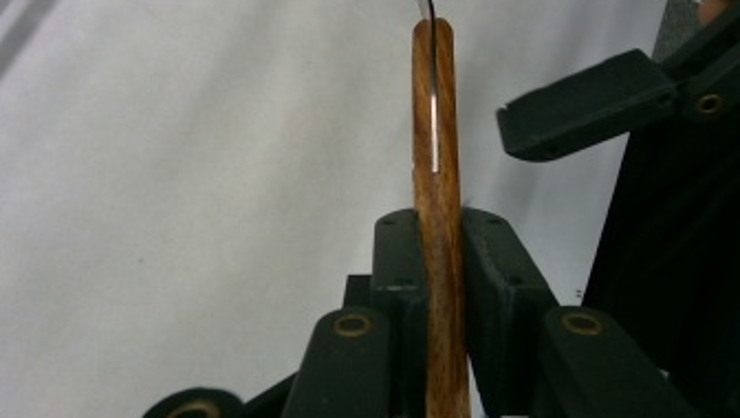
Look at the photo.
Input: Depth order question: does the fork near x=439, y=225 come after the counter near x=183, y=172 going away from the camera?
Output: nope
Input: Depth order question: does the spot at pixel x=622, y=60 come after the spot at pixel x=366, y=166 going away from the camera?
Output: nope
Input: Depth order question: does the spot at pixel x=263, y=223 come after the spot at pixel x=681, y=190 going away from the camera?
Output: nope
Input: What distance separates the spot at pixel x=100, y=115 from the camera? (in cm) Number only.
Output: 17.0
